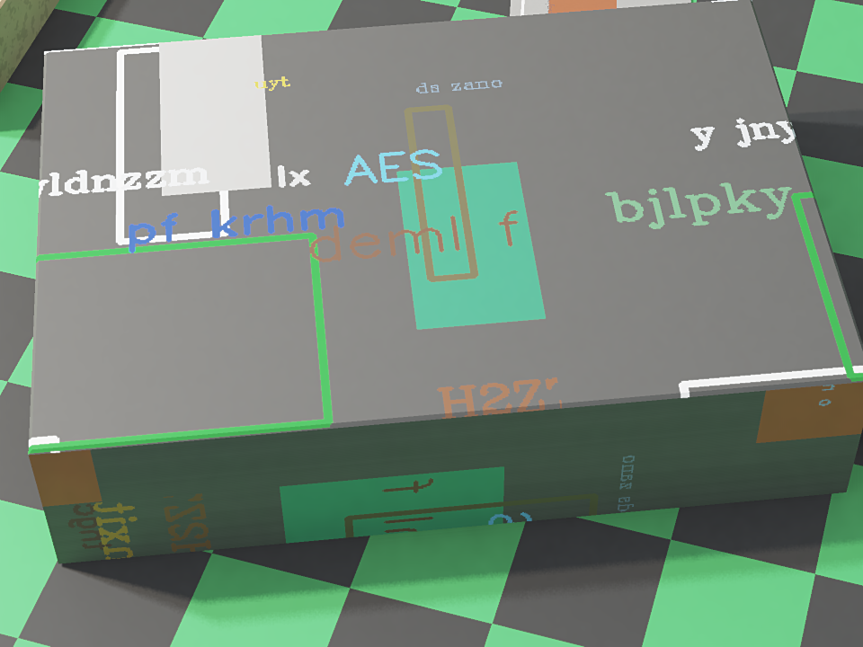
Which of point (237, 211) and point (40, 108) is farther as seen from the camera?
point (40, 108)

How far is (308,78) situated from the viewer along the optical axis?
0.506 meters

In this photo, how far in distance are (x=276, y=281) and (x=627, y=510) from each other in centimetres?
10.0

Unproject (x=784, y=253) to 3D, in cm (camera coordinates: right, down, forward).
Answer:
(8.3, -1.6, 46.4)

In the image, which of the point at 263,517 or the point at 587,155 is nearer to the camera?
the point at 263,517

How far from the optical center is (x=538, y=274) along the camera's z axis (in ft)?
1.511

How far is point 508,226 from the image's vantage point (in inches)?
18.54

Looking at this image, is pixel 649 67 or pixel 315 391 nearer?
pixel 315 391

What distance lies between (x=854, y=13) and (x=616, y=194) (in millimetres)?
150

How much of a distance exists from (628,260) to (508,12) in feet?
0.493

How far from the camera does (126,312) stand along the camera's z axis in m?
0.454

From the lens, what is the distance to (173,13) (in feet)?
1.937

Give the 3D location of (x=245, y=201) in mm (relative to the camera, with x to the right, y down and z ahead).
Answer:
(-45, -30, 477)

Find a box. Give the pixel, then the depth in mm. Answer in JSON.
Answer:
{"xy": [429, 282], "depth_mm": 459}

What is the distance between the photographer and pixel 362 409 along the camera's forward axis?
0.435 meters

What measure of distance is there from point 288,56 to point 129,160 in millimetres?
53

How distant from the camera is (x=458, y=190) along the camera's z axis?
479mm

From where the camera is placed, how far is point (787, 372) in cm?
44.0
